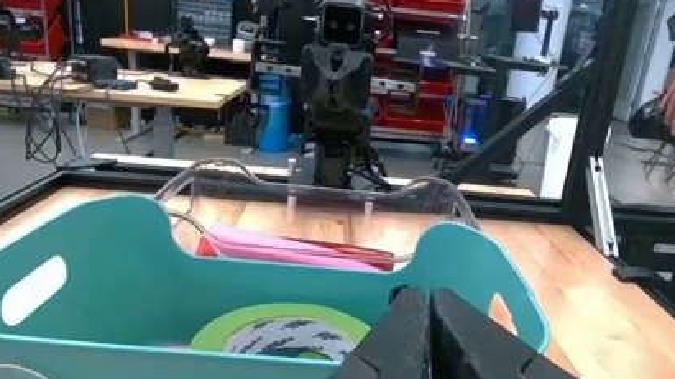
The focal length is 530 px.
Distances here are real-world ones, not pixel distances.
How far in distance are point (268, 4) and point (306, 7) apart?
31.1 cm

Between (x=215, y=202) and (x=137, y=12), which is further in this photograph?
(x=137, y=12)

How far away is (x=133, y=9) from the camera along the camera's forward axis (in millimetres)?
4562

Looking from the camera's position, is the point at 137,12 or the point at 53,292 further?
the point at 137,12

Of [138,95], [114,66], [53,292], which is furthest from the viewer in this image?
[114,66]

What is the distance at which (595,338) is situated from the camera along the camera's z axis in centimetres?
45.4

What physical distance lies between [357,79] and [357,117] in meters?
0.168

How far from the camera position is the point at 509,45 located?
3881 mm

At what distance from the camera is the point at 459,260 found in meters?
0.359

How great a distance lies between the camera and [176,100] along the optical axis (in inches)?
76.29

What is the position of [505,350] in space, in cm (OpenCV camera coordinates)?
(2.4, 2.3, 7.2)

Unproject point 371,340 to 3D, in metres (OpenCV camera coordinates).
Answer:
(0.005, 0.023, 0.078)

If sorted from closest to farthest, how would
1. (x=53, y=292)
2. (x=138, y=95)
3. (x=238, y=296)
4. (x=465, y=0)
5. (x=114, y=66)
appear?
(x=53, y=292) < (x=238, y=296) < (x=138, y=95) < (x=114, y=66) < (x=465, y=0)

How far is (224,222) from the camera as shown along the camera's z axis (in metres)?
0.667

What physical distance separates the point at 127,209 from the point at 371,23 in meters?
0.353

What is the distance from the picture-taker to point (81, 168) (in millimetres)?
771

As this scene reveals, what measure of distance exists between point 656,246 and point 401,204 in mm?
390

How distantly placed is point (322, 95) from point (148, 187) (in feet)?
1.097

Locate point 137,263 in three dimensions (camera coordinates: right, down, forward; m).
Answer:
(-0.138, 0.052, 0.377)

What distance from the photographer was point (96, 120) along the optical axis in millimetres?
3522

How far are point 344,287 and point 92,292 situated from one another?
0.165 m

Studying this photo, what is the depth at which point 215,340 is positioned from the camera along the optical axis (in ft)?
1.074
